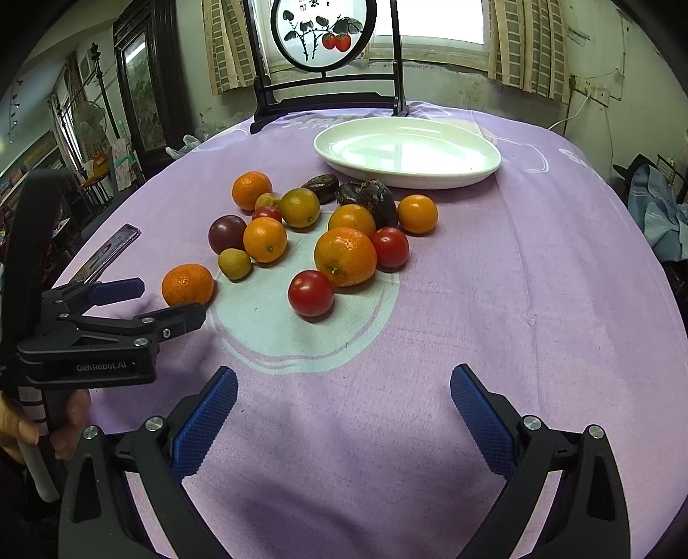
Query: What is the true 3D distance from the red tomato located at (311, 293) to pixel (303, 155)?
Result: About 300 mm apart.
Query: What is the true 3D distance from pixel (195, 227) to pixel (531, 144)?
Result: About 582 mm apart.
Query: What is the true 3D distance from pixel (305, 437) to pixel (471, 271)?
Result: About 165 mm apart.
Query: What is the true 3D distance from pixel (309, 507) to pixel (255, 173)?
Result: About 298 mm apart.
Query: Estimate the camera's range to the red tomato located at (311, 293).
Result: Approximately 161 mm.
